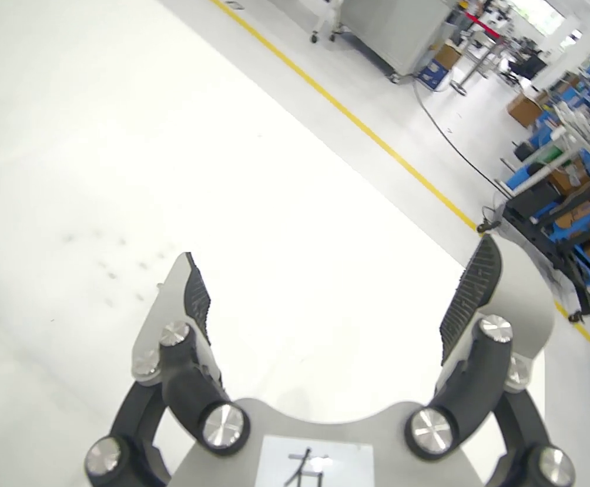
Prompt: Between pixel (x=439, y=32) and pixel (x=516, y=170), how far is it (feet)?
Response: That's roughly 5.7 ft.

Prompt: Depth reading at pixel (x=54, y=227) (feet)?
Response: Roughly 0.8 ft from the viewpoint.

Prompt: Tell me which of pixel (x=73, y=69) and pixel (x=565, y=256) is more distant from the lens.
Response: Pixel (x=565, y=256) is deeper.

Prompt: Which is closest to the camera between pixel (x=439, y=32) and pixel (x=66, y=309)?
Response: Going with pixel (x=66, y=309).

